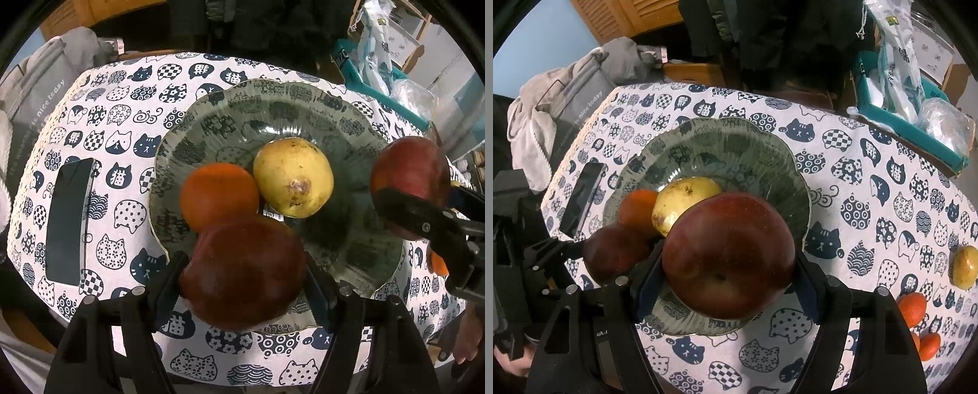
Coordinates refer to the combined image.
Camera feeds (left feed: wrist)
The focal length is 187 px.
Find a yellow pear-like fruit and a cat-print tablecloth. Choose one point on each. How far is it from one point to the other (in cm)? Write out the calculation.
Yellow pear-like fruit: pixel (292, 177), depth ≈ 12.4 cm
Cat-print tablecloth: pixel (121, 100), depth ≈ 20.3 cm
Offset across the image ≈ 25.4 cm
Depth offset = 20.3 − 12.4 = 7.9 cm
Total distance = √(offset across the image² + depth offset²) = √(25.4² + 7.9²) = 26.6 cm
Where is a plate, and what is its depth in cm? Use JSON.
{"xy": [357, 121], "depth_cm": 16.6}
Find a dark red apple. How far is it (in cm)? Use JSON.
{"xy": [243, 272], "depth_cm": 7.4}
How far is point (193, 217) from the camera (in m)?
0.130
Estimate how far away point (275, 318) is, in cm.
7.7
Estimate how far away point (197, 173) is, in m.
0.141
